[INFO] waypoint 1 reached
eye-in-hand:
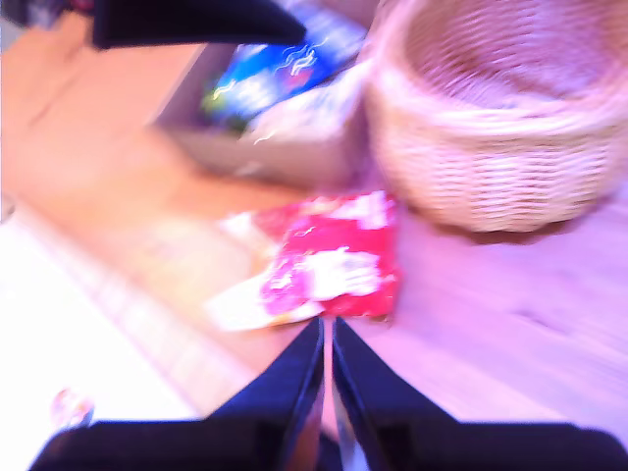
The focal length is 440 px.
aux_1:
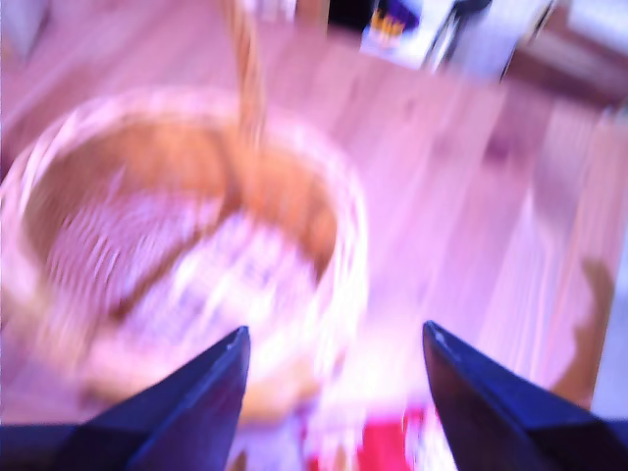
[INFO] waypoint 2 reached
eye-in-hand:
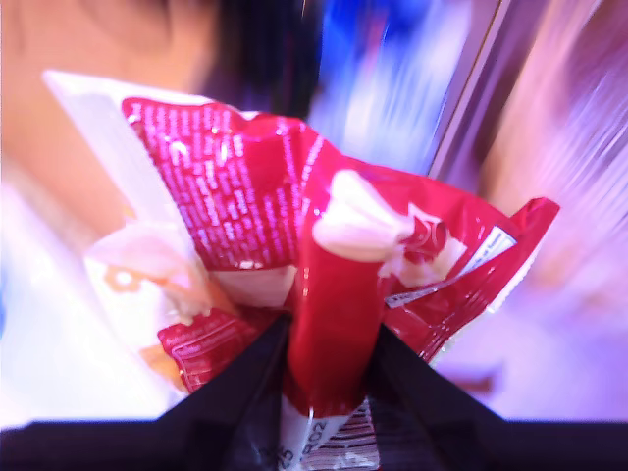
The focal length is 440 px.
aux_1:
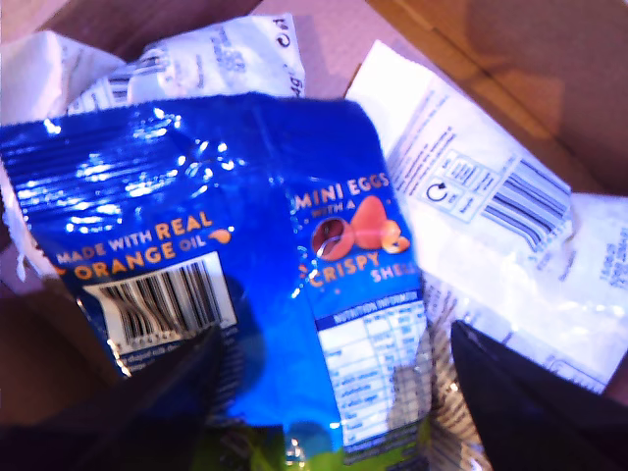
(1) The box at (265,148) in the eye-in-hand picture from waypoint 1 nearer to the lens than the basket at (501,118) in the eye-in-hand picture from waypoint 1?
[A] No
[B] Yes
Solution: [A] No
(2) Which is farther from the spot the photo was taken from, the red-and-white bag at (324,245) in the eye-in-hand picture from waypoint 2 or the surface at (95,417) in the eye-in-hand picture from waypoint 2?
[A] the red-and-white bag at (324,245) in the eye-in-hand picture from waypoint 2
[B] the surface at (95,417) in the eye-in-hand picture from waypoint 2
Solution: [B] the surface at (95,417) in the eye-in-hand picture from waypoint 2
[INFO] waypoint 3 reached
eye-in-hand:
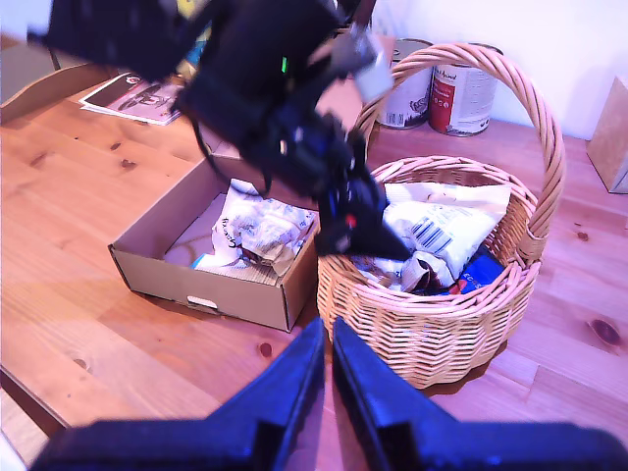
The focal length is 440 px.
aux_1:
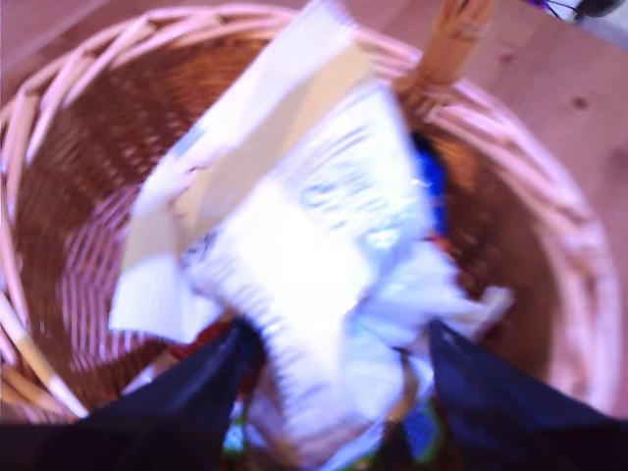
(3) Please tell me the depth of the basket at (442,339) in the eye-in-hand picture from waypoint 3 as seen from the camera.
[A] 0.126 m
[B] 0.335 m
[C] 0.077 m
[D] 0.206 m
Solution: [B] 0.335 m
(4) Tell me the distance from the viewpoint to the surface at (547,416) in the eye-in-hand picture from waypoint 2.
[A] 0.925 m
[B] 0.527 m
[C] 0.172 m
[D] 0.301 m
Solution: [D] 0.301 m
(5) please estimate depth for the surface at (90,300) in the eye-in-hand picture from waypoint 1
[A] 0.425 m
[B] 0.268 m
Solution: [A] 0.425 m
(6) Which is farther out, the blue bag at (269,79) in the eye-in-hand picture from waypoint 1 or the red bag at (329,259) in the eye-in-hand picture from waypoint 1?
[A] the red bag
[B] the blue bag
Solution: [B] the blue bag
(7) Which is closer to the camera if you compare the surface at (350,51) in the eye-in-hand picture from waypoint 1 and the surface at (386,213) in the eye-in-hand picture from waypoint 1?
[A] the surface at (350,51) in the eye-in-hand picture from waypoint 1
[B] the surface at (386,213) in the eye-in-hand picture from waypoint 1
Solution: [B] the surface at (386,213) in the eye-in-hand picture from waypoint 1
